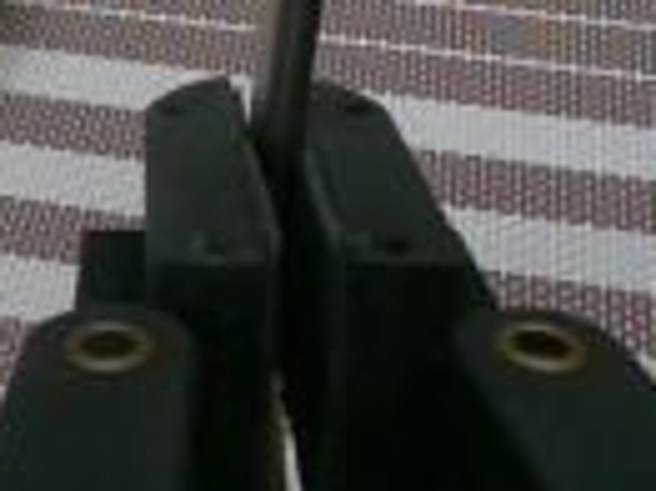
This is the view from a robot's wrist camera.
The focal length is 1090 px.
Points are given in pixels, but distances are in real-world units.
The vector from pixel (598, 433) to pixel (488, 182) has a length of 12.8cm.
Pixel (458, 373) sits 7.5cm from the camera.
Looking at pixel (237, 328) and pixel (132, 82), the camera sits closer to pixel (237, 328).
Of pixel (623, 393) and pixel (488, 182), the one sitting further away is pixel (488, 182).
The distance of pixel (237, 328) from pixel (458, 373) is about 1.5cm.
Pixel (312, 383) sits 8.5cm from the camera.
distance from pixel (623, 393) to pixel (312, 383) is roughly 2.3cm
